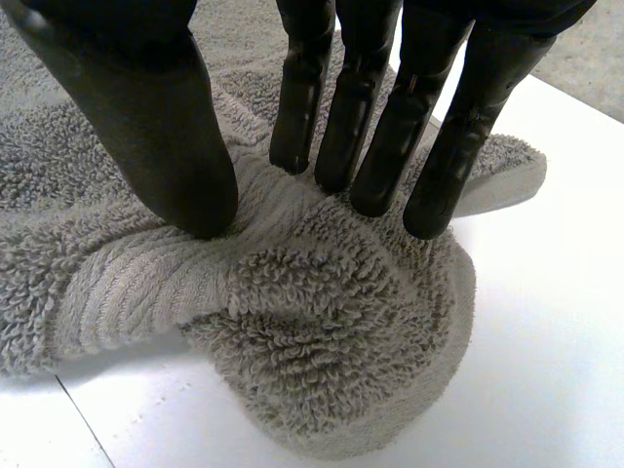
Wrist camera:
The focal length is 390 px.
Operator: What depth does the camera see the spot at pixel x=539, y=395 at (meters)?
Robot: 0.196 meters from the camera.
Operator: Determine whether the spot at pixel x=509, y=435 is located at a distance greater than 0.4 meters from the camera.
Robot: No
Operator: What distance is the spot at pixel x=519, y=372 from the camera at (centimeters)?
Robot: About 20.1 centimeters from the camera.
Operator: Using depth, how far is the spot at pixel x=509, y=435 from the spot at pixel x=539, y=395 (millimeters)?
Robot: Around 29 millimeters, point to point.
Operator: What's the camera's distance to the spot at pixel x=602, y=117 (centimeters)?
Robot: Maybe 42.3 centimeters.
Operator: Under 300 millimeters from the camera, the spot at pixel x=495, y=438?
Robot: Yes
